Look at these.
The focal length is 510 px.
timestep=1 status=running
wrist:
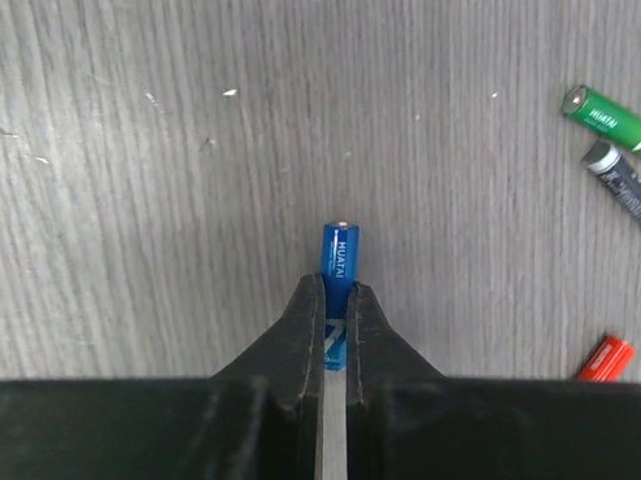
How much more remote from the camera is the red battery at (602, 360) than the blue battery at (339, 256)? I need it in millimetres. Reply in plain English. Close to 36 millimeters.
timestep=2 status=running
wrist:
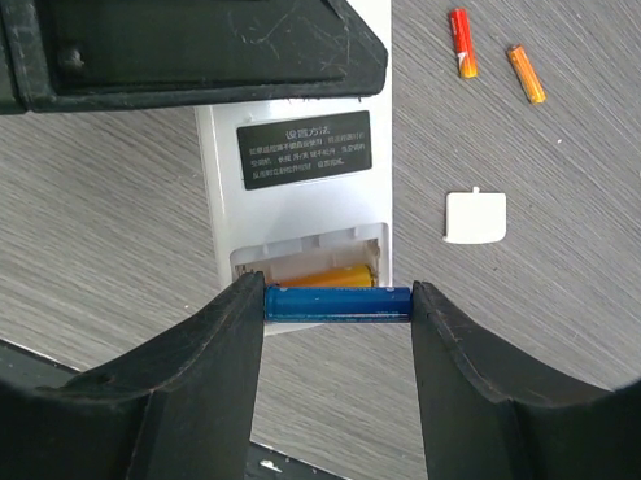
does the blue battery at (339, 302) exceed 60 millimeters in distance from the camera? Yes
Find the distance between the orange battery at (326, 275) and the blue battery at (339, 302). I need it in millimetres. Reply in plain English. Best guess: 15 millimeters.
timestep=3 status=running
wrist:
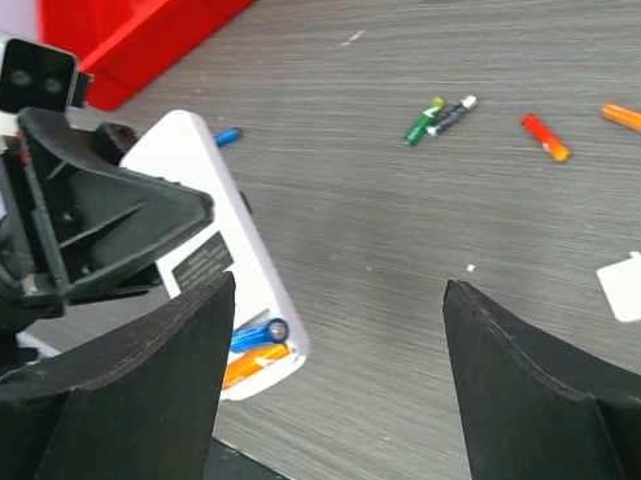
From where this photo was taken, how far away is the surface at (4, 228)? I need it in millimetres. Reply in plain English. It's 281 millimeters away.
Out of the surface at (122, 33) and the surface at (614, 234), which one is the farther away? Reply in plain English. My answer is the surface at (122, 33).
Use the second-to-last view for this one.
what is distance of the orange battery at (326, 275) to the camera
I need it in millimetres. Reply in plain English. Approximately 156 millimeters.
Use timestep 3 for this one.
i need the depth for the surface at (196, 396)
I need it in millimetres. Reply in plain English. That's 117 millimeters.
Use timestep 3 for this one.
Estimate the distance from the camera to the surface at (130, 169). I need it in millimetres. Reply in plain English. Estimated at 249 millimeters.
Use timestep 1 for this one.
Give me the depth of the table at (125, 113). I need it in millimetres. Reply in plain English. About 130 millimeters from the camera.
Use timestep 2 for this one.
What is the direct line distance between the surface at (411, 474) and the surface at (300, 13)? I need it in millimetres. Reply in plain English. Looks like 349 millimeters.
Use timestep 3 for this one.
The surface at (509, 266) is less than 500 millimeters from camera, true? Yes
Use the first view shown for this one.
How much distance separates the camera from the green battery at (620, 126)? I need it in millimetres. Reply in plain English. Somewhere near 151 millimeters.
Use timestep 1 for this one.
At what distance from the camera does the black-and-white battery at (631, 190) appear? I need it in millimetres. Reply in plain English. It's roughly 158 millimeters from the lens.
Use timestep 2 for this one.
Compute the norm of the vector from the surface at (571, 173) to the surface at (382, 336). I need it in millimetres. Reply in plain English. Somewhere around 191 millimeters.
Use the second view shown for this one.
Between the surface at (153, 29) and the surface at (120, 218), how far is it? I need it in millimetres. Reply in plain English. approx 190 millimeters
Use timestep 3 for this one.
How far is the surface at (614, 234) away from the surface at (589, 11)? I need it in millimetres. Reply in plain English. Close to 164 millimeters.
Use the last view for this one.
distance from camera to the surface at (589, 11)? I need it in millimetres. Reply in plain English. 346 millimeters, roughly.
